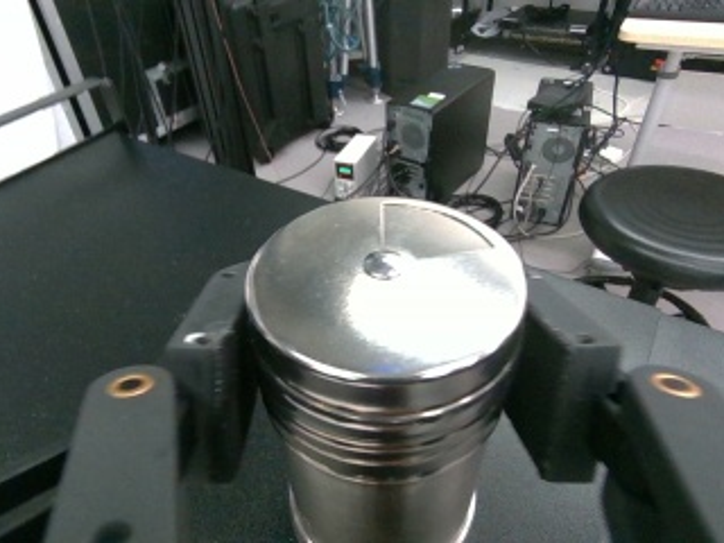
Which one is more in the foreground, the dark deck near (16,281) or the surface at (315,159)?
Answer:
dark deck near (16,281)
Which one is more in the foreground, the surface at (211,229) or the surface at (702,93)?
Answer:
surface at (211,229)
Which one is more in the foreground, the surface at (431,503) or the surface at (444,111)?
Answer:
surface at (431,503)
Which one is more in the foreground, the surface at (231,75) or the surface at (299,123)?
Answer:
surface at (231,75)
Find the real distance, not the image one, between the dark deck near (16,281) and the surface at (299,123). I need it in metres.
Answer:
1.93
